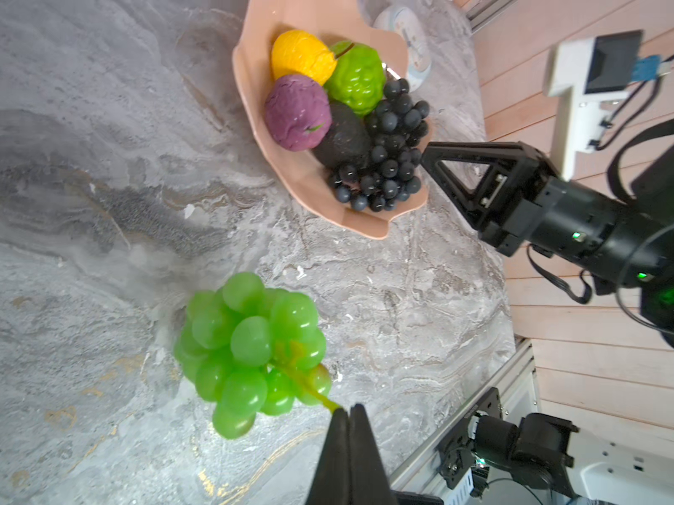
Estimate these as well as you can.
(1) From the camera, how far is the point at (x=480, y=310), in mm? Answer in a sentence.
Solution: Measured from the camera, the point at (x=480, y=310) is 538 millimeters away.
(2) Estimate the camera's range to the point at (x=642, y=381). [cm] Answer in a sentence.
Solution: The depth of the point at (x=642, y=381) is 53.9 centimeters.
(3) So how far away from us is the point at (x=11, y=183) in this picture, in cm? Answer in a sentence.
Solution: The range from the camera to the point at (x=11, y=183) is 19.0 centimeters.
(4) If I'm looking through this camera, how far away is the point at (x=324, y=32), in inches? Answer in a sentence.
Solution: The point at (x=324, y=32) is at a depth of 12.4 inches.
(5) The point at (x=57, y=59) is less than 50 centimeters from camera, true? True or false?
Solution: True.
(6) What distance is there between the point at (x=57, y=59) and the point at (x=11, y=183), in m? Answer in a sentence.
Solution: The distance separating the point at (x=57, y=59) and the point at (x=11, y=183) is roughly 0.088 meters.
